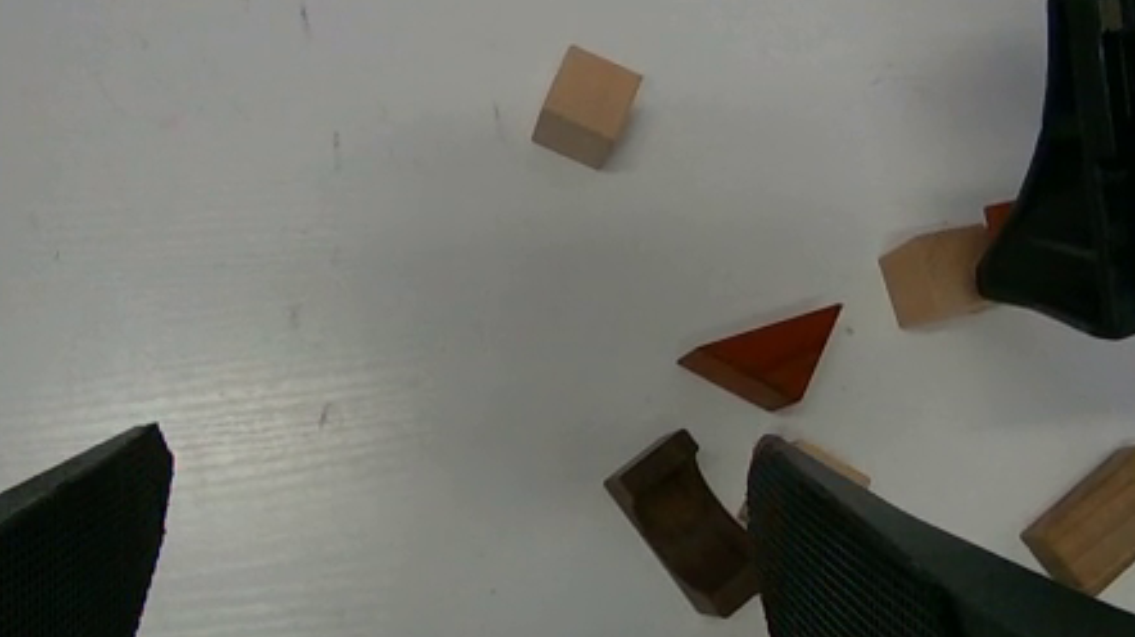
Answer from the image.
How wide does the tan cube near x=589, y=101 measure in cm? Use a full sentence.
The physical width of the tan cube near x=589, y=101 comes out to 3.0 cm.

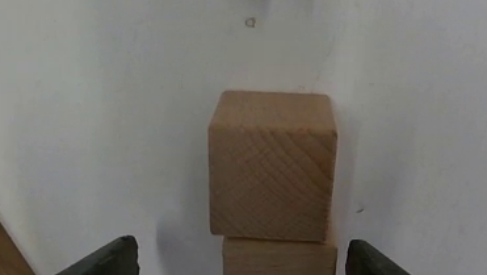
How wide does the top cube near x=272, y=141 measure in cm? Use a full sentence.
The physical width of the top cube near x=272, y=141 comes out to 2.9 cm.

